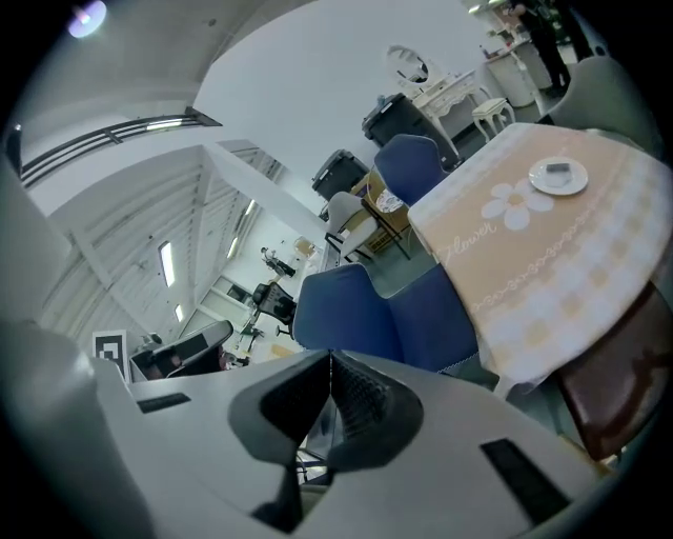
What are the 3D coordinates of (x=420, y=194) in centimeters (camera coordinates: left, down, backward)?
(-58.8, -52.2, -90.7)

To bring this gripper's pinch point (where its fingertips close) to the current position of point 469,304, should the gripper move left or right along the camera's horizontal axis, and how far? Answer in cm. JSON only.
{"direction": "right", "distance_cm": 26.1}

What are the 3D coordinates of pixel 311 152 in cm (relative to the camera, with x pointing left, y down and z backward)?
(27.4, -170.2, -190.9)

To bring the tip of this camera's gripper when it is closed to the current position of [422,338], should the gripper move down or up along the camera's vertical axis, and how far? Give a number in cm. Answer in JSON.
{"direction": "down", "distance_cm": 17.4}

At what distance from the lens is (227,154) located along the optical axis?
1.361 meters

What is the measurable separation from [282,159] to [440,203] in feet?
7.958

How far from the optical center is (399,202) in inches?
41.55

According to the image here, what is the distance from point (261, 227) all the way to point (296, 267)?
1.860 meters

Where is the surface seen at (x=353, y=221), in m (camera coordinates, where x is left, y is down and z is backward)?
(-0.237, -0.540, -1.611)

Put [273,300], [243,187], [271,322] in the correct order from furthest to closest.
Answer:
[271,322] → [273,300] → [243,187]

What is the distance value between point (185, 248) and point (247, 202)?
7.404 ft

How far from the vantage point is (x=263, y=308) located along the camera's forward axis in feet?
7.341

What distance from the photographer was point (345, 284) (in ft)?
2.004

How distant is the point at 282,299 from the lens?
7.644 ft

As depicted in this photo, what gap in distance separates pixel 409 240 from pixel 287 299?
72.61 inches

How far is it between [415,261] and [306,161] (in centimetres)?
201.2

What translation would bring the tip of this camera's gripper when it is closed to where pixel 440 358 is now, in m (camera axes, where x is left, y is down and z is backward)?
(-0.342, 0.210, -0.291)

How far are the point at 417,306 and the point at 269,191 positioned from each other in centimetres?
178.2

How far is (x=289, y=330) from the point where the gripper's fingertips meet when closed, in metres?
2.342

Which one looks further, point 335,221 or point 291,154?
point 291,154

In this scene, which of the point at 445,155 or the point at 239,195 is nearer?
the point at 445,155

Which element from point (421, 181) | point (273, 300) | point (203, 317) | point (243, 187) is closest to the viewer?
point (421, 181)

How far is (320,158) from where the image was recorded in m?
1.955

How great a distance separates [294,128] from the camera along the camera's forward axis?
5.600 ft

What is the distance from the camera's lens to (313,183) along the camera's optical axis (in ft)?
5.313

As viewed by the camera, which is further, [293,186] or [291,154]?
[293,186]

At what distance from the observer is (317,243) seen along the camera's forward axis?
6.154 feet
